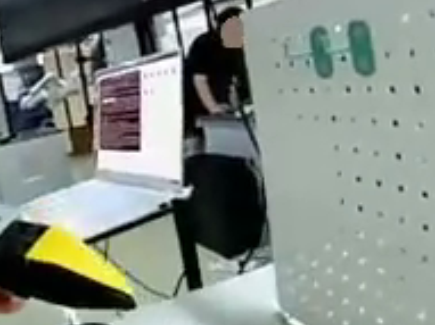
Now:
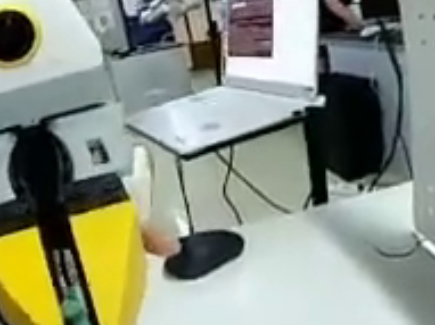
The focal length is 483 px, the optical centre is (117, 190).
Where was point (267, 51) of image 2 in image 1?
[135, 145]
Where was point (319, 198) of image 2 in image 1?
[193, 283]
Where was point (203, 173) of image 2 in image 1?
hidden
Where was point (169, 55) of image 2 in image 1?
[49, 141]
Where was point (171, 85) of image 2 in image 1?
[51, 171]
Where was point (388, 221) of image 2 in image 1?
[253, 303]
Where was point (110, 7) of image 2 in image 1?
out of view
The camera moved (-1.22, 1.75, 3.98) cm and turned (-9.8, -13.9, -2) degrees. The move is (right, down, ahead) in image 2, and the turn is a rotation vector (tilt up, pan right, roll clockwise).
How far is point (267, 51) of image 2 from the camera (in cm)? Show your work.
Same point in image 1: (135, 145)
Lens distortion: too large to triangulate
Depth ≈ 82.9 cm
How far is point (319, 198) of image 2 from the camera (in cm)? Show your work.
Same point in image 1: (193, 283)
Lens distortion: too large to triangulate
Depth ≈ 91.0 cm
